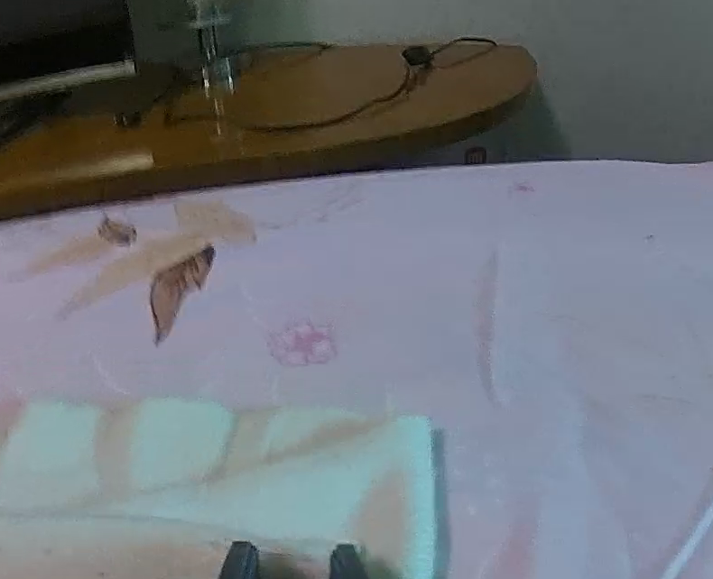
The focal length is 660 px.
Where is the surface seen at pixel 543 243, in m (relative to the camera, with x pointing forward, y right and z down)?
(0.319, 0.091, -0.024)

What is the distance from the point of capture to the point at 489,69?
86.0 centimetres

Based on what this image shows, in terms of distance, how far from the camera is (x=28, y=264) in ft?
1.049

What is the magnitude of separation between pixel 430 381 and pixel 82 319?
152 millimetres

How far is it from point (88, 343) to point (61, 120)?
622mm

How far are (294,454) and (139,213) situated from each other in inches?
8.05

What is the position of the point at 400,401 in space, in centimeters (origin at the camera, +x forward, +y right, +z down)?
(22.9, 1.5, 3.8)

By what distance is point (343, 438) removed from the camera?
8.23 inches

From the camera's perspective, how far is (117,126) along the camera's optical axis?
732 mm

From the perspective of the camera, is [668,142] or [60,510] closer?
[60,510]

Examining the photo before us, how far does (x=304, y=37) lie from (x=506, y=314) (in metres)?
0.814

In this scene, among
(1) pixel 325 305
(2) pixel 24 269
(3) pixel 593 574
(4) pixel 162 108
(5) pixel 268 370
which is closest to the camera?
(3) pixel 593 574

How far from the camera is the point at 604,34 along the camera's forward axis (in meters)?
0.983

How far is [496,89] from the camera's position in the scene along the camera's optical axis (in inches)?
31.24

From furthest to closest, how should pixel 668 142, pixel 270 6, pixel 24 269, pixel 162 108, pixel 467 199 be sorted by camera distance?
pixel 668 142, pixel 270 6, pixel 162 108, pixel 467 199, pixel 24 269

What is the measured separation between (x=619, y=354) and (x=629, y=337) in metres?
0.013

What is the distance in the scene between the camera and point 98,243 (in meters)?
0.332

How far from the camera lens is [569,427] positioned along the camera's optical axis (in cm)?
21.8

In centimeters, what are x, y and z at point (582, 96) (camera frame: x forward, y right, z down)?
(103.8, 37.3, -32.9)

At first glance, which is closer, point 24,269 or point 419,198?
point 24,269

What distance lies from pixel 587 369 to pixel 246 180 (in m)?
0.458

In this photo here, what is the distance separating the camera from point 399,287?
0.289 metres

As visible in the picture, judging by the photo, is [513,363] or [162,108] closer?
[513,363]
